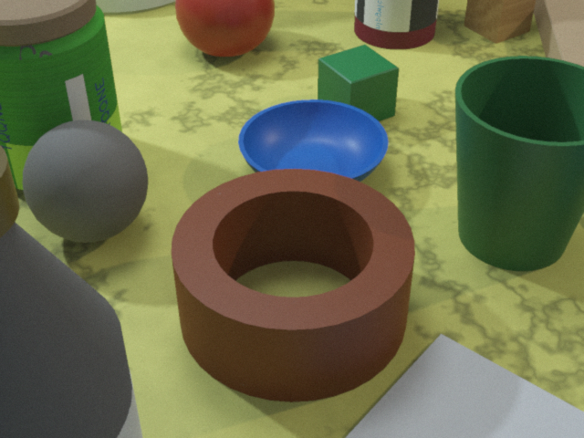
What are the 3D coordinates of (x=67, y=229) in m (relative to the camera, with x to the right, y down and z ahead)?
(-0.117, 0.005, 0.434)

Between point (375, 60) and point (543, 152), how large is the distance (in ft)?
0.621

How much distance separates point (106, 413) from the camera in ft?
0.703

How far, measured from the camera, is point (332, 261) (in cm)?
44.5

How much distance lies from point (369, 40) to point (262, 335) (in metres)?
0.351

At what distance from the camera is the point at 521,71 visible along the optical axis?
1.464 ft

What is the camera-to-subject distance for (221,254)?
16.36 inches

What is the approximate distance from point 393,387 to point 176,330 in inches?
4.38

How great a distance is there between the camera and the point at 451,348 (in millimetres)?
398

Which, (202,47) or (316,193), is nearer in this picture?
(316,193)

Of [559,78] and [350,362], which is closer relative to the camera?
[350,362]

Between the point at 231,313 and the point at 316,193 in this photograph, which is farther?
the point at 316,193

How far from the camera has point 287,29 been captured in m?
0.664

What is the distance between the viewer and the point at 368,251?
0.409m

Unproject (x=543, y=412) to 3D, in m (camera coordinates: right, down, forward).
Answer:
(0.111, 0.086, 0.369)

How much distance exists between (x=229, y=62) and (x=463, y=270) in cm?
26.7

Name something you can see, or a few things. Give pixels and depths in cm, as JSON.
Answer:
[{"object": "block", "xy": [359, 81], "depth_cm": 52.9}]

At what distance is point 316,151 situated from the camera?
20.70 inches
